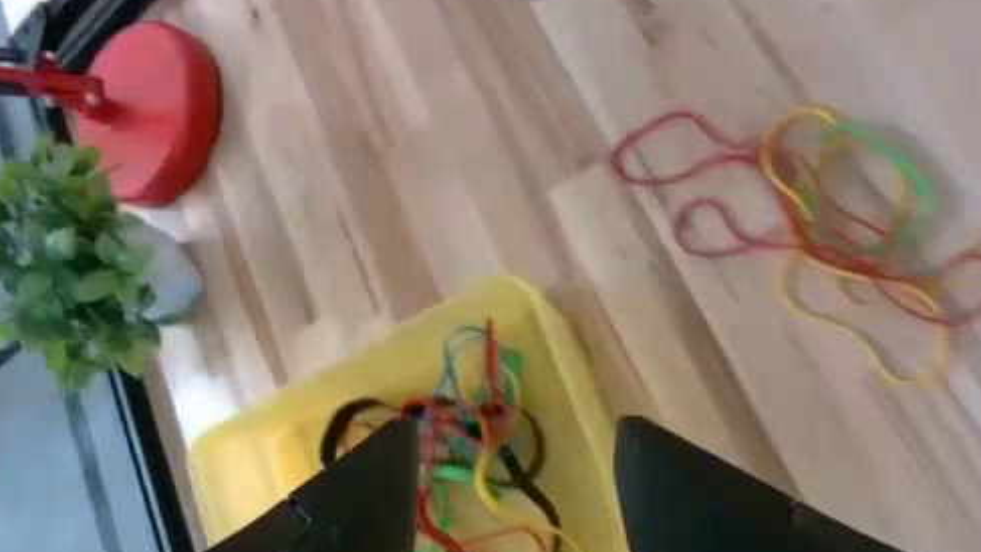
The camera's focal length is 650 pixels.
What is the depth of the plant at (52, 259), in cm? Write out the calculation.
Real span ≈ 14.2 cm
Opposite edges: (1, 167), (112, 368)
Span in the image = √((112 - 1)² + (368 - 167)²) = 230 px
Depth = focal length × real span / span in the image = 650 × 14.2 / 230 = 40.1 cm
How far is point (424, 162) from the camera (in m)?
0.422
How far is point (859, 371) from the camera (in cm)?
30.2
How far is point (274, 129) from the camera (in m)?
0.483
